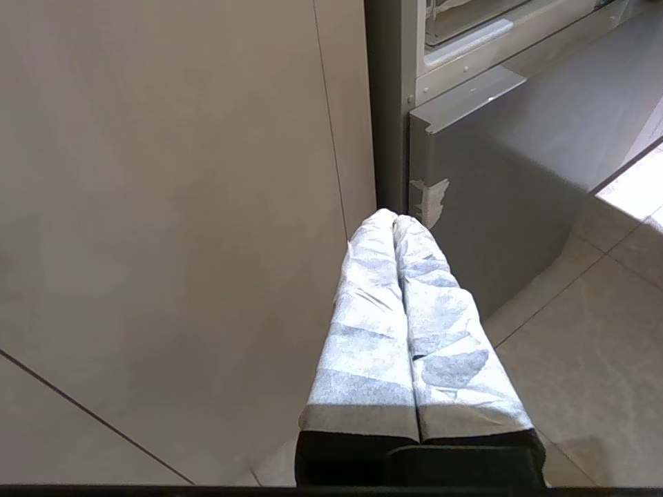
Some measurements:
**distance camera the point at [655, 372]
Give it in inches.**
45.0 inches

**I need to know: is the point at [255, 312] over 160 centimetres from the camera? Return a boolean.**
False

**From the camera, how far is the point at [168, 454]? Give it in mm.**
848 millimetres

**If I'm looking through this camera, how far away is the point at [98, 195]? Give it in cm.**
47.2 centimetres

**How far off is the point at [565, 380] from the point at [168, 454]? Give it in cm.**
98.0 centimetres

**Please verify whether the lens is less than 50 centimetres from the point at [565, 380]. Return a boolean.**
False

